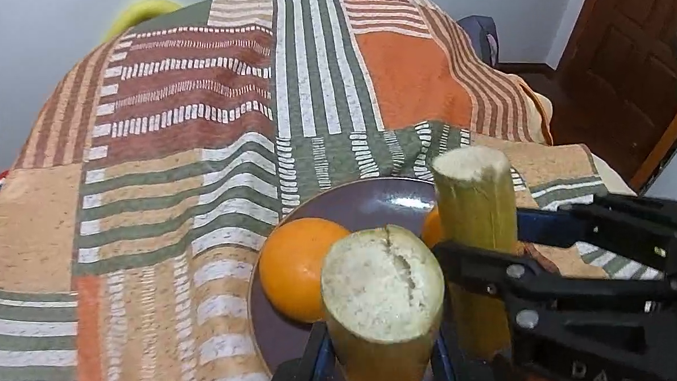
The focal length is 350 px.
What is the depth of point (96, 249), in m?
0.21
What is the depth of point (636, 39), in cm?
128.3
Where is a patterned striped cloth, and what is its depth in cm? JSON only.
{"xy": [142, 197], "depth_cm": 23.4}
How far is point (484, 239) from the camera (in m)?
0.14
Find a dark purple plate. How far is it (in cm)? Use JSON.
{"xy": [372, 202], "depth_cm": 26.1}
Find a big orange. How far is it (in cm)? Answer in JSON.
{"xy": [293, 253], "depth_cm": 18.6}
